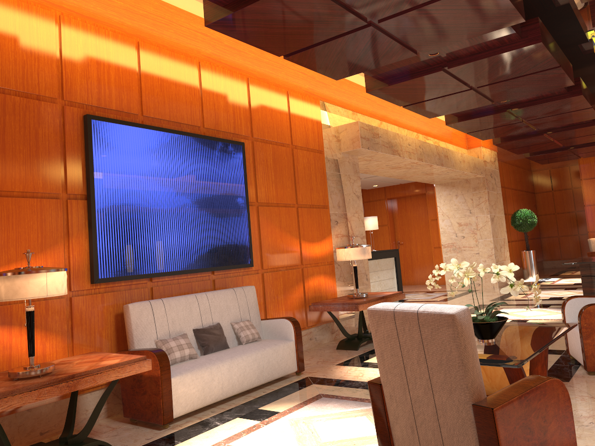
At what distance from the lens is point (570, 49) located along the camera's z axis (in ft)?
27.4

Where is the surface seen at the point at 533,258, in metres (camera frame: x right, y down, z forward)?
(6.43, 1.52, 14.05)

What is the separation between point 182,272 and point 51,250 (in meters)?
1.31

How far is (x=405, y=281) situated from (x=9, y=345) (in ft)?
43.1

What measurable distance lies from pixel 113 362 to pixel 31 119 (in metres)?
2.03

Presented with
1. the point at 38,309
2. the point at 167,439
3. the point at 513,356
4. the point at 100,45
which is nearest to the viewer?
the point at 513,356

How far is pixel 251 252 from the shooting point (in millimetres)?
5883

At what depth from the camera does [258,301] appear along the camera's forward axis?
597 centimetres

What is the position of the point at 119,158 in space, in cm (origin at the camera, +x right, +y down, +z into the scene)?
(-160, -39, 465)

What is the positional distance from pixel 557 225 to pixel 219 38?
51.8 feet

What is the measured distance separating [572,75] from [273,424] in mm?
6248

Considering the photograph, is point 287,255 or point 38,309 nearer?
point 38,309

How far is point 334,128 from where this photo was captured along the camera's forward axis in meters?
7.91

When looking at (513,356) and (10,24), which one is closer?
(513,356)

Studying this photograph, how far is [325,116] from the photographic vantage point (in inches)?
305

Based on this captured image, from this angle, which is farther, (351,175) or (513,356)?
(351,175)

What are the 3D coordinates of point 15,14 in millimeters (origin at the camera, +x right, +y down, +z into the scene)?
(-2242, -1495, 4100)

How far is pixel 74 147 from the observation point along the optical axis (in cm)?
436

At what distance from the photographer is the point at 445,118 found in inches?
360

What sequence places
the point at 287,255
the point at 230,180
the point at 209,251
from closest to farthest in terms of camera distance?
the point at 209,251
the point at 230,180
the point at 287,255

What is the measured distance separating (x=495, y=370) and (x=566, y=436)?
1255 millimetres

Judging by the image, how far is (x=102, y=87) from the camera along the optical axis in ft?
15.3

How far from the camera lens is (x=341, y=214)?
775 centimetres
